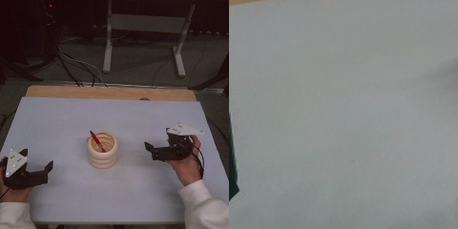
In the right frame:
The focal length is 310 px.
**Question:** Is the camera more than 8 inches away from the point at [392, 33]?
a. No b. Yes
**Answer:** b. Yes

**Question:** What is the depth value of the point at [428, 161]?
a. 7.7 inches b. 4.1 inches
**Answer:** a. 7.7 inches

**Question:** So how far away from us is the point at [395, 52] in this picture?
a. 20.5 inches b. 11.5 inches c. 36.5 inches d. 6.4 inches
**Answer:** b. 11.5 inches

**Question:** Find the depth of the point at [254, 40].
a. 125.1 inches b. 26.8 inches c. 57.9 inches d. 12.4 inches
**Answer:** d. 12.4 inches

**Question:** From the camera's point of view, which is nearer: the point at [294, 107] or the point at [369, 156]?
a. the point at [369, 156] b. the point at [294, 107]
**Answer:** a. the point at [369, 156]

